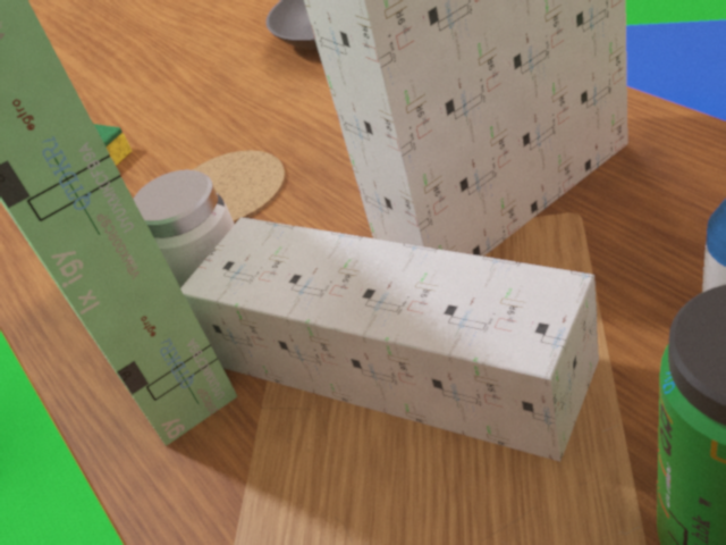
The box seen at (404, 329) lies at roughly 431 mm from the camera.
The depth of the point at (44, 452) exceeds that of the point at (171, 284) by 1367 mm.
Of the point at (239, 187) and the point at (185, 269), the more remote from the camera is the point at (239, 187).
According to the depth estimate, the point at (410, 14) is 430 mm from the camera.
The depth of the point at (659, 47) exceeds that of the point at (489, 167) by 1072 mm.
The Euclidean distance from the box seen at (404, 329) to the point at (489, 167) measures 148 mm.
